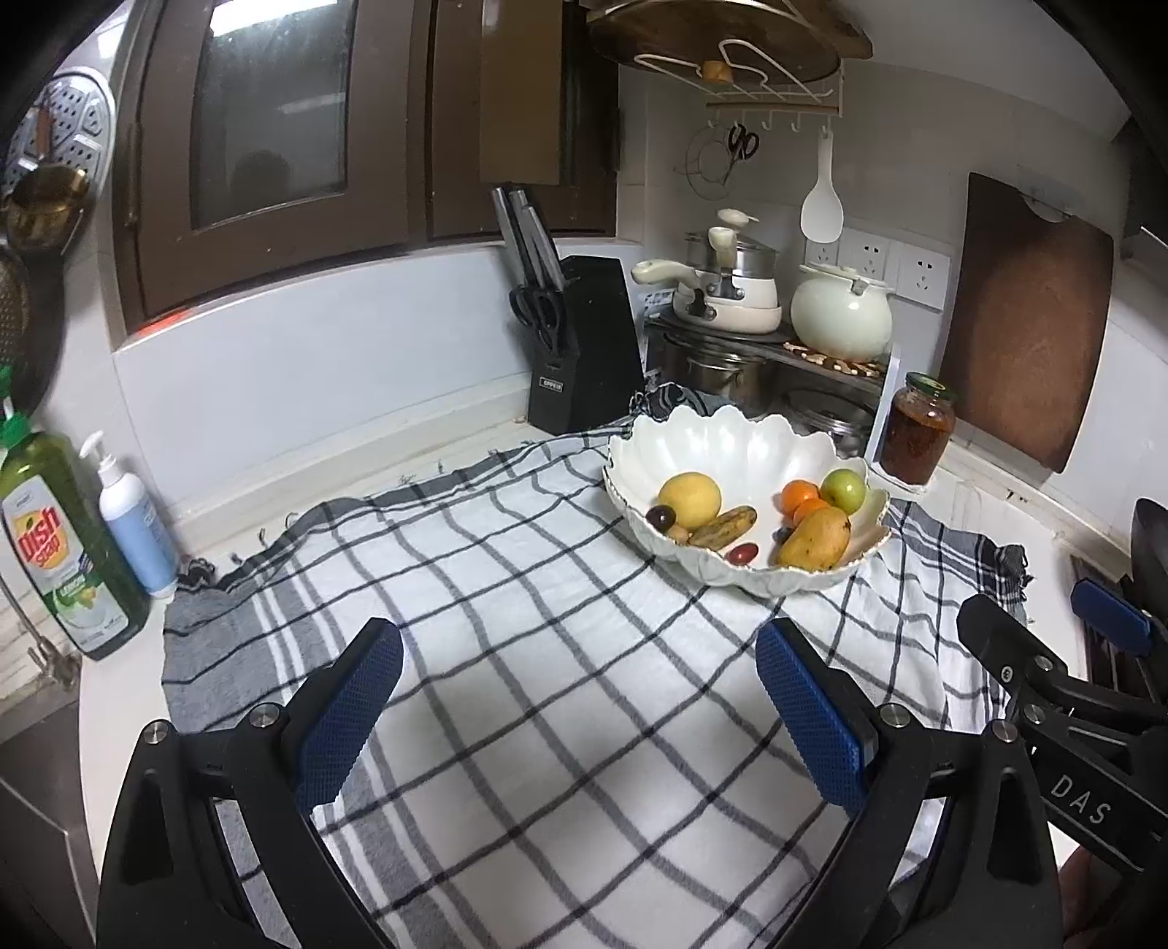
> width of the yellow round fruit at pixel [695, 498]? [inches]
2
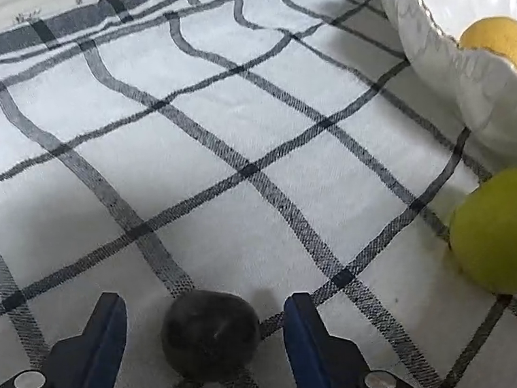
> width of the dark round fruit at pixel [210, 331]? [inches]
1
